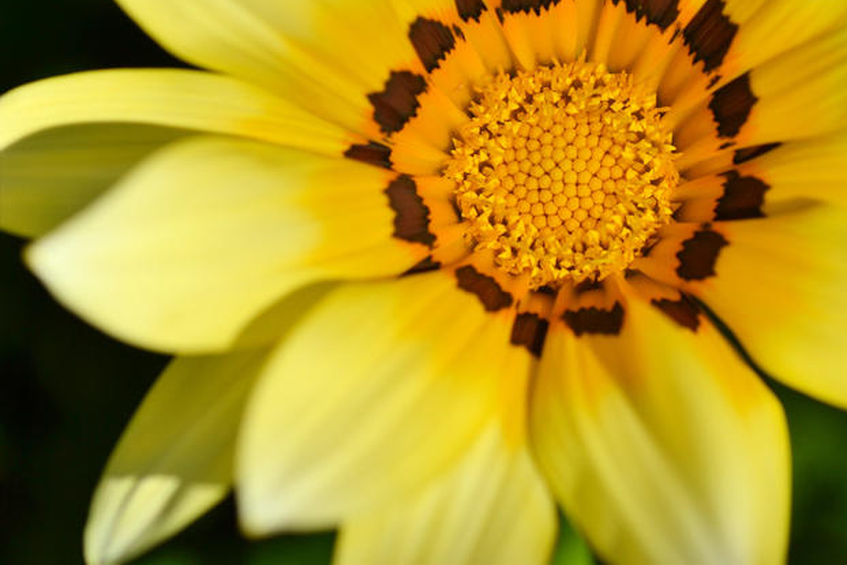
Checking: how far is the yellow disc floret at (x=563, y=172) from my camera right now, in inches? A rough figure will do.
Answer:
~6 in
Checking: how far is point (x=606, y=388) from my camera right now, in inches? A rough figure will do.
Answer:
~5 in
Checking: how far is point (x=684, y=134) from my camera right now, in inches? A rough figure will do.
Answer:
~6 in
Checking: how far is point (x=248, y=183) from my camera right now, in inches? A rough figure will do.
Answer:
~5 in
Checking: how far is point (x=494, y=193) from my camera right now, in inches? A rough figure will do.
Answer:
~5 in
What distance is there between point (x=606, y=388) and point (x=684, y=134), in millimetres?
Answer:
~28 mm
